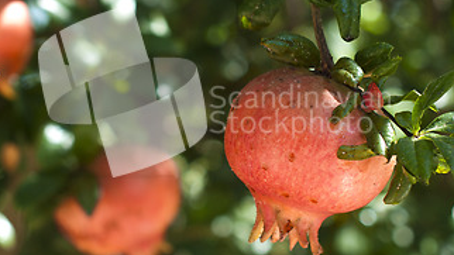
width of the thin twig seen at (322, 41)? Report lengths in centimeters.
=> 0.4 centimeters
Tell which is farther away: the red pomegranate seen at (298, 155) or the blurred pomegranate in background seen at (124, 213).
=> the blurred pomegranate in background
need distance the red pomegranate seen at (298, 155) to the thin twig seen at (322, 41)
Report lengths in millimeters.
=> 60 millimeters
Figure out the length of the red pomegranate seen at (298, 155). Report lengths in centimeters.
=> 8.9 centimeters
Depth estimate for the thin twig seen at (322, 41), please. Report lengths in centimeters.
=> 53.9 centimeters
